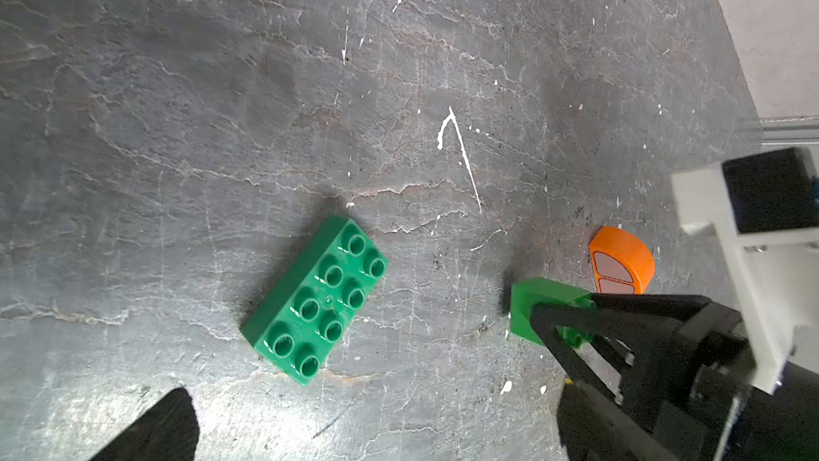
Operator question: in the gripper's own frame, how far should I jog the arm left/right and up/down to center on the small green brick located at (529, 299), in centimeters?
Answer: 9.7 centimeters right, then 8.3 centimeters down
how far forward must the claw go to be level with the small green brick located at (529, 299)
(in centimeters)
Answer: 13.4 centimeters
